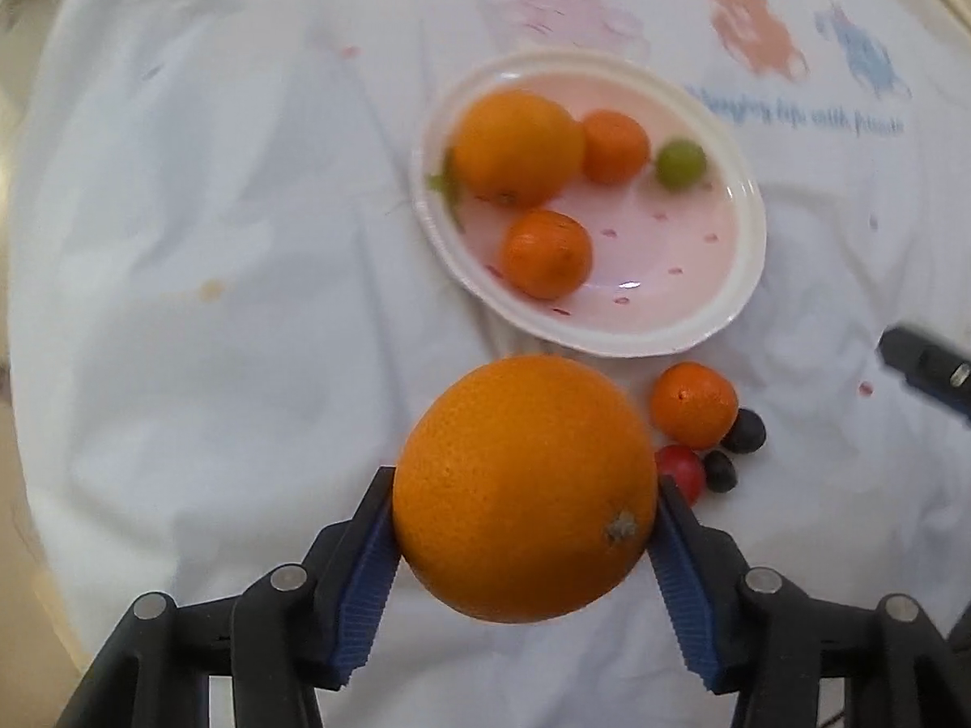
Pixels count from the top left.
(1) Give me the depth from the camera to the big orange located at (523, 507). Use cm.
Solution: 8.3 cm, roughly.
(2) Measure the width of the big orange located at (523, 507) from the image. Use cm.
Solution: Just about 5.3 cm.
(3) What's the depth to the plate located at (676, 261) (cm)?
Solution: The camera is 27.0 cm from the plate located at (676, 261).
